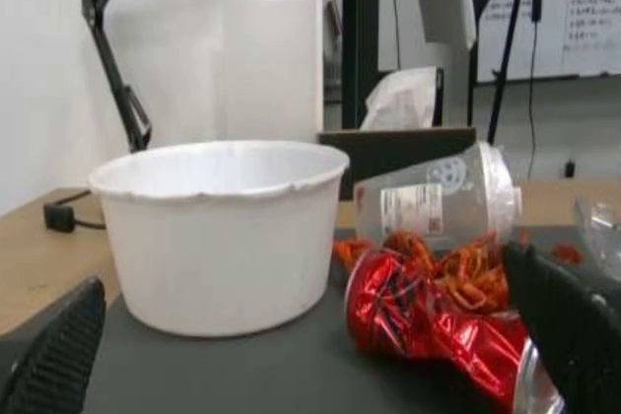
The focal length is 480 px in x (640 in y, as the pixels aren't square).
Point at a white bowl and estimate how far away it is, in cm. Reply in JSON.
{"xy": [222, 234], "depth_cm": 33.5}
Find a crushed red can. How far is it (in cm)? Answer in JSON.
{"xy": [448, 338], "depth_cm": 25.6}
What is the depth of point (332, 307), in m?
0.403
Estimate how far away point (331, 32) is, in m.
2.640
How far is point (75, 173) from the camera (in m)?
0.881
